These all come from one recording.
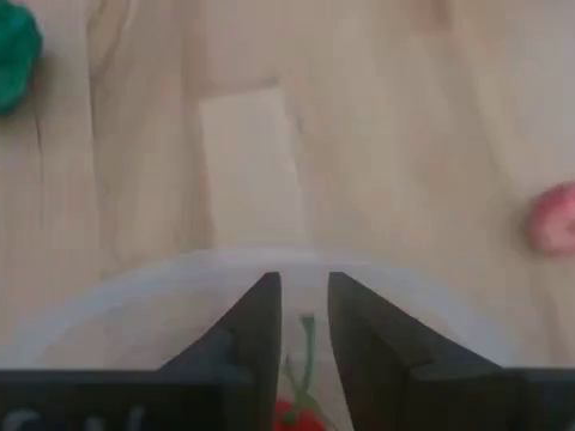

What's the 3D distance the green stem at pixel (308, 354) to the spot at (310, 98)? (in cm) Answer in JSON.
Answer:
{"value_cm": 11.8}
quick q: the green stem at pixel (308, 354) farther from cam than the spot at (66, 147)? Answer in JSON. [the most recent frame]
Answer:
{"value": false}
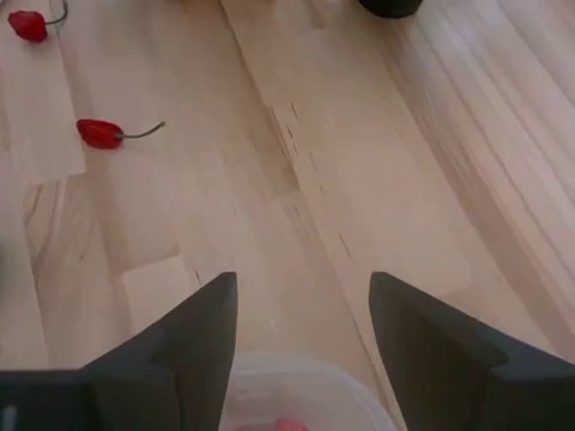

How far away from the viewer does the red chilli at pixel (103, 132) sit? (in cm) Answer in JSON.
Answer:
{"value_cm": 27.0}
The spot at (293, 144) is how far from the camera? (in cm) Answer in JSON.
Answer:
{"value_cm": 29.8}
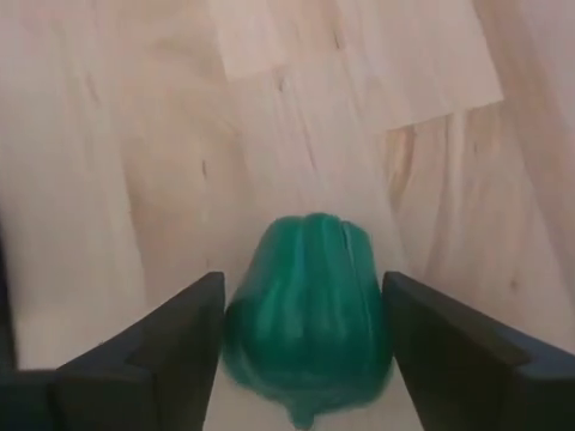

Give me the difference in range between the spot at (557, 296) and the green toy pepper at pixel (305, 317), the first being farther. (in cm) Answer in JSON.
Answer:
{"value_cm": 2.8}
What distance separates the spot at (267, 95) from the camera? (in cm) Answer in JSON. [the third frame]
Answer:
{"value_cm": 14.1}
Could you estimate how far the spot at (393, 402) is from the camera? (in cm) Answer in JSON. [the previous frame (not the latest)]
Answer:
{"value_cm": 24.2}
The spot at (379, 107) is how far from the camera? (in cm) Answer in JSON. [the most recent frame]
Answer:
{"value_cm": 13.6}
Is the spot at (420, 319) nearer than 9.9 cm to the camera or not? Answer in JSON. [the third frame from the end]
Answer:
{"value": false}
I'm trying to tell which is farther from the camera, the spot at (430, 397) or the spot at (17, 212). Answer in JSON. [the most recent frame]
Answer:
{"value": "spot at (17, 212)"}
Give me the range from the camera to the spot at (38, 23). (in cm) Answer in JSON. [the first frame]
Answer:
{"value_cm": 20.0}
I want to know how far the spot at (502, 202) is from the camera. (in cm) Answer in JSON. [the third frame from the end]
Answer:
{"value_cm": 17.7}
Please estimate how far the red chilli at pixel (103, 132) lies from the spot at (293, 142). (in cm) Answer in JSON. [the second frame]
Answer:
{"value_cm": 13.8}
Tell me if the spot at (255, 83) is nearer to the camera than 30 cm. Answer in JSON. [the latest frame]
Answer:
{"value": true}
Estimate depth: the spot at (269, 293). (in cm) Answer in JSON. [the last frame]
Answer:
{"value_cm": 10.0}
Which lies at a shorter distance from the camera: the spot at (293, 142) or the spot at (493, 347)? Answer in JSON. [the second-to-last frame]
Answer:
{"value": "spot at (493, 347)"}
